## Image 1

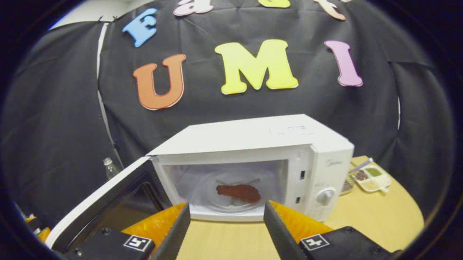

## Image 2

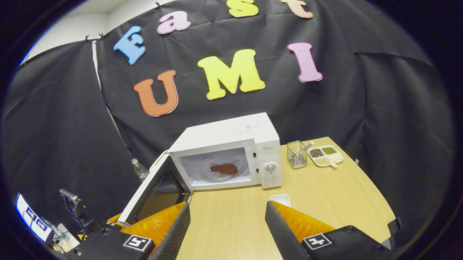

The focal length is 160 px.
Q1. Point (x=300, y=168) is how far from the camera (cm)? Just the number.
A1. 64.1

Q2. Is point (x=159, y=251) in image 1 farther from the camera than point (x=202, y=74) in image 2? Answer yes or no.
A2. no

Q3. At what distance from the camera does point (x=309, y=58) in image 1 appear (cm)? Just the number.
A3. 60.9

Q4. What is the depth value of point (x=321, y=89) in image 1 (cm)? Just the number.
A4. 62.2

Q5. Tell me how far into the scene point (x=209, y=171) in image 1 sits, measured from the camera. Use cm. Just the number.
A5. 51.8

